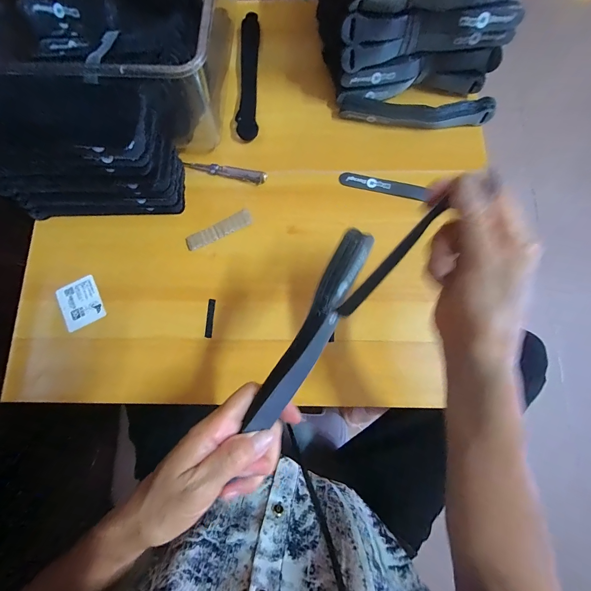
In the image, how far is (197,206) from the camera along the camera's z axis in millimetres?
406

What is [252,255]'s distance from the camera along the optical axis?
1.277 ft

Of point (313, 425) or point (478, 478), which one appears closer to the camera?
point (478, 478)

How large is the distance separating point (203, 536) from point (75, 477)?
1.032 feet

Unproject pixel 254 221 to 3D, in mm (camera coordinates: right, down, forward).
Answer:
(-53, -96, 398)

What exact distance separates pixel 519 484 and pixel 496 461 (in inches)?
0.78

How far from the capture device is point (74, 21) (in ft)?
1.313

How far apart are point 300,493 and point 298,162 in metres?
0.417

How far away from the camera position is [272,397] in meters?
0.213

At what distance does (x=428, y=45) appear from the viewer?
14.63 inches

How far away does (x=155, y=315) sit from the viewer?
377 millimetres

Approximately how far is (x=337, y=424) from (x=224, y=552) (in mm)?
396

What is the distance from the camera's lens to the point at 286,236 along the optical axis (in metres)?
0.392

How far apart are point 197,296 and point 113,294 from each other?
0.110 m

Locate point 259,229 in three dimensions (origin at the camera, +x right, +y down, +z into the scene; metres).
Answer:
(-0.047, -0.086, 0.395)

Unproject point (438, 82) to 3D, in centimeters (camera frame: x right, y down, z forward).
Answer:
(19.6, -29.1, 41.8)

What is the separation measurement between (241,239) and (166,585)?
33.0cm

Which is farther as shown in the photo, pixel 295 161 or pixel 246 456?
pixel 295 161

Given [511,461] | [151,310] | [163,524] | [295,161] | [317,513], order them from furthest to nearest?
[295,161], [151,310], [317,513], [511,461], [163,524]

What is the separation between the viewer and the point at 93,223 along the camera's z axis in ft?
1.308

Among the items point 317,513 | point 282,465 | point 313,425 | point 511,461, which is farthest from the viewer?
point 313,425

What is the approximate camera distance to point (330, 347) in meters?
0.369
